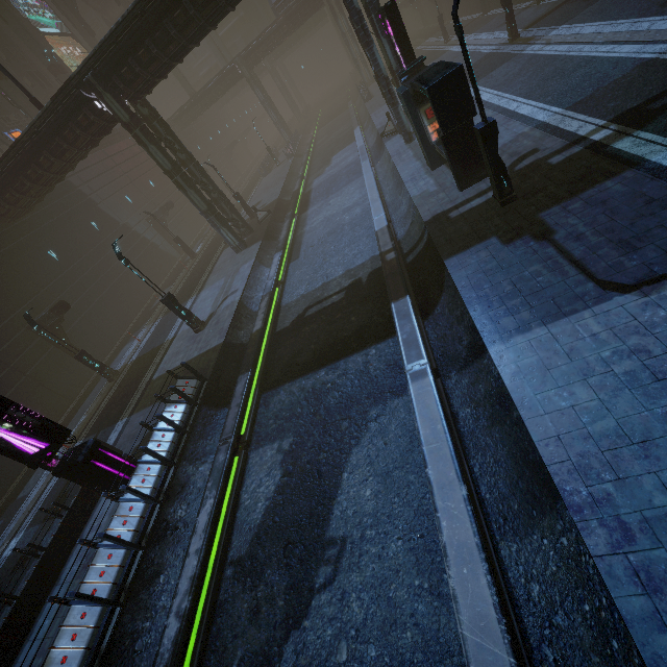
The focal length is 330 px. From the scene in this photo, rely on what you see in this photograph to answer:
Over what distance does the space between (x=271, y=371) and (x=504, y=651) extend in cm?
1063

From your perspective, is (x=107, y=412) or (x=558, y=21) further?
(x=558, y=21)

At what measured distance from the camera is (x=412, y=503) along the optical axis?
7074 mm

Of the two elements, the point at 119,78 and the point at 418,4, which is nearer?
the point at 119,78

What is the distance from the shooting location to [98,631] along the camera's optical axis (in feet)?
25.5

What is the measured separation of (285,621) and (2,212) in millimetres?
29841

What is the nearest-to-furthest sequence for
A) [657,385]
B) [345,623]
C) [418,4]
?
[657,385]
[345,623]
[418,4]

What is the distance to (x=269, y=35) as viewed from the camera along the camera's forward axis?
4253 centimetres

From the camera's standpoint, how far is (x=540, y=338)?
267 inches

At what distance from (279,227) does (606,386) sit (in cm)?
2389

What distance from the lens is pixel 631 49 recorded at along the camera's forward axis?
12.7 meters

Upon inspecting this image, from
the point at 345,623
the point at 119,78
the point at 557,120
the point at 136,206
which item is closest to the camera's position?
the point at 345,623

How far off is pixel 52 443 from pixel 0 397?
1731mm

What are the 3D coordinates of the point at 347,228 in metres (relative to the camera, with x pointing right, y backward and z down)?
(0.81, -19.17, -6.02)

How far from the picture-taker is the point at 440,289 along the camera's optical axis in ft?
34.4

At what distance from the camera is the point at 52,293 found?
2411 centimetres

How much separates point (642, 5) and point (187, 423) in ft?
85.5

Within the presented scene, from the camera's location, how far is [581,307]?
672cm

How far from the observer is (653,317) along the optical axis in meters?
5.84

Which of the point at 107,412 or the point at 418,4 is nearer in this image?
the point at 107,412

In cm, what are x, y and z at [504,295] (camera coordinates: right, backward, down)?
(412, -802, -92)

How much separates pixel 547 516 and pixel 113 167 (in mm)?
44007

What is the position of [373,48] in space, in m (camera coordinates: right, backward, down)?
(2.04, -16.97, -14.50)
